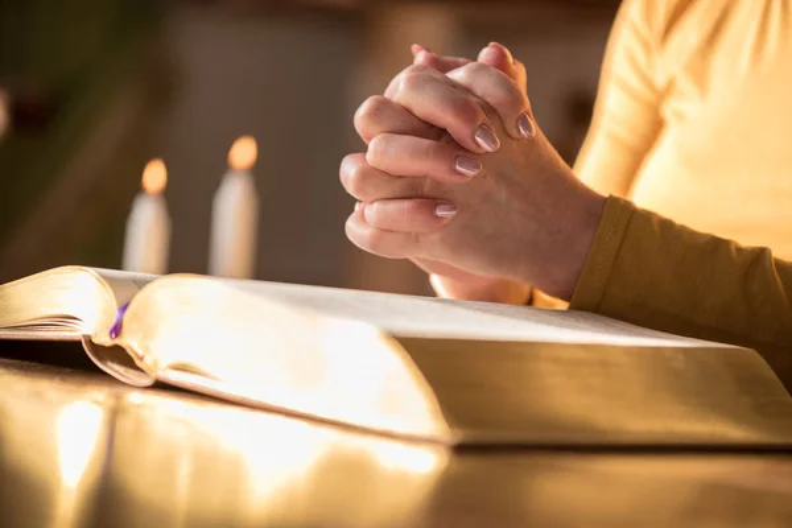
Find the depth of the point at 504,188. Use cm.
It's 60.7 cm away.
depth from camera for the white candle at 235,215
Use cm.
The camera is 90.0 cm from the white candle at 235,215.
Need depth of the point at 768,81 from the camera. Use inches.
It's about 30.4 in away.
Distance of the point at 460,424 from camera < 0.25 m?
nope
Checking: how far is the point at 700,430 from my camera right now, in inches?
Estimated at 18.0 in.
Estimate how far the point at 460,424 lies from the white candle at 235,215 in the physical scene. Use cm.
About 48.6 cm.
